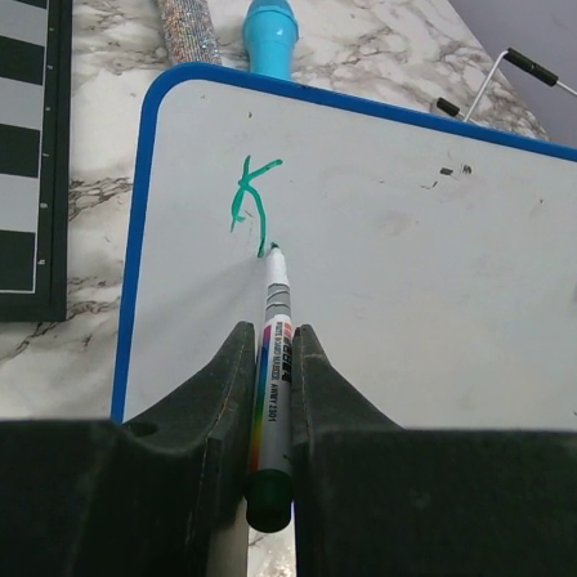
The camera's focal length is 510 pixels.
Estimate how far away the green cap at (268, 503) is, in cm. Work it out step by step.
Actual size ≈ 1.0 cm
Edge pixels: (268, 470), (268, 532)
Size in the image = 532 - 470 = 62 px
Distance = focal length * actual size / size in the image = 510 * 1.0 / 62 = 8.2 cm
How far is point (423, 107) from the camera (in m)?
0.547
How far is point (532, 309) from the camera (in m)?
0.269
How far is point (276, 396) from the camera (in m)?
0.111
